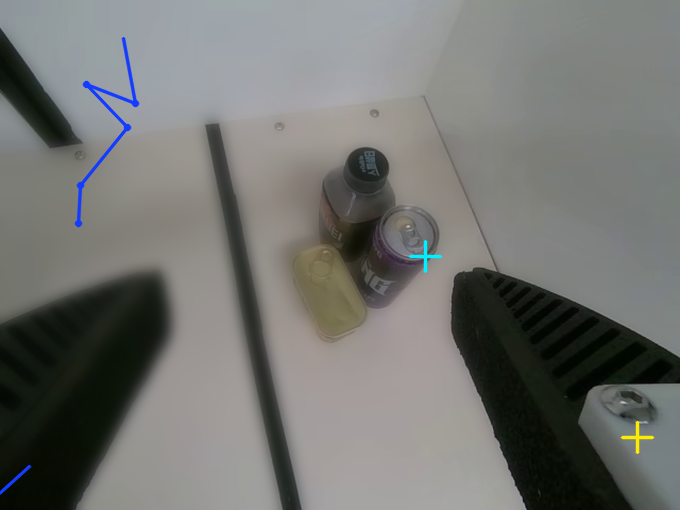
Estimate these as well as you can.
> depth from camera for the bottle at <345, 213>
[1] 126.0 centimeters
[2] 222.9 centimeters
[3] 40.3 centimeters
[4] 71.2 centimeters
[3]
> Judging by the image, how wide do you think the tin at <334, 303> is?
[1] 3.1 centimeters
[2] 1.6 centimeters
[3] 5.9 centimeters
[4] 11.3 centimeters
[3]
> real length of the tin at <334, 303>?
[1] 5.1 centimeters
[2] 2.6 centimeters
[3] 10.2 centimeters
[3]
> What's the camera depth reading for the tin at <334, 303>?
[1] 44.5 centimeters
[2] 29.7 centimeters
[1]
